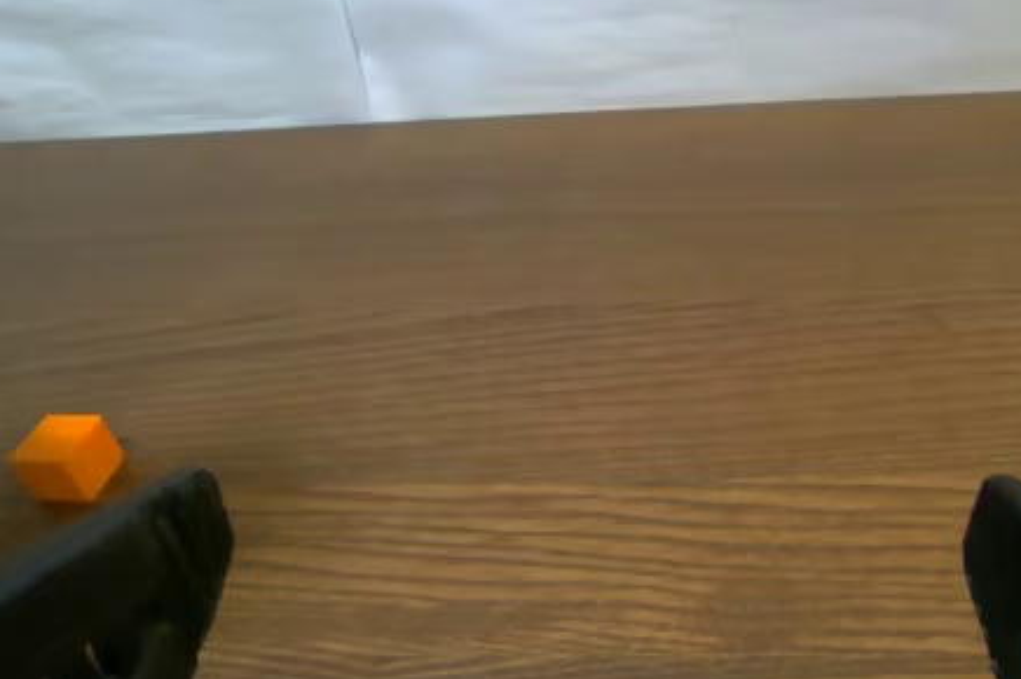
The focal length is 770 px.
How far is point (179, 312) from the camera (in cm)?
44.1
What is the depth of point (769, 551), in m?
0.286
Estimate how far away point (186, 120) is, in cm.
66.1
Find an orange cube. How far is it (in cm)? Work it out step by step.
Position in the image: (69, 455)
Edges: (67, 415), (67, 502)
Apparent size = 502 - 415 = 87 px
Real size ≈ 3.7 cm
Depth = focal length × real size / apparent size = 770 × 3.7 / 87 = 32.7 cm
